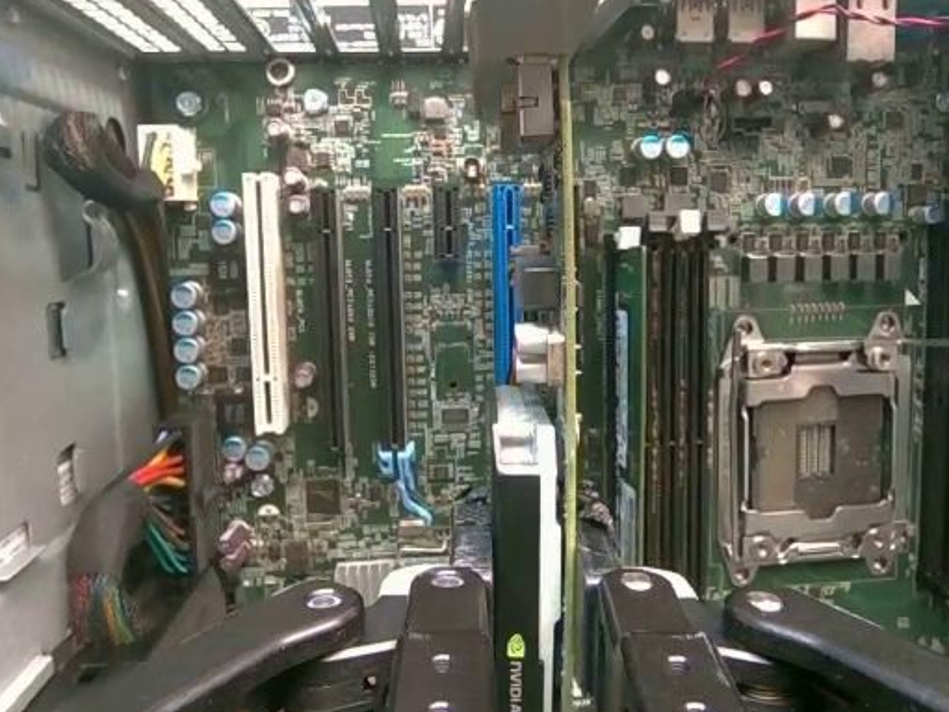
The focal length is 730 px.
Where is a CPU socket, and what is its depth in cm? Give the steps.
Location: (814, 456)
Endpoints: (812, 341), (814, 561)
Apparent span = √((814 - 812)² + (561 - 341)²) = 220 px
Actual span ≈ 8.4 cm
Depth = focal length × actual span / apparent span = 730 × 8.4 / 220 = 27.9 cm
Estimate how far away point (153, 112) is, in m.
0.24
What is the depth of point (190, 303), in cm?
24.2
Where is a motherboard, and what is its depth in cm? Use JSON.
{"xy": [364, 229], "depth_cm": 25.3}
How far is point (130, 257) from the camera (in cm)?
23.8
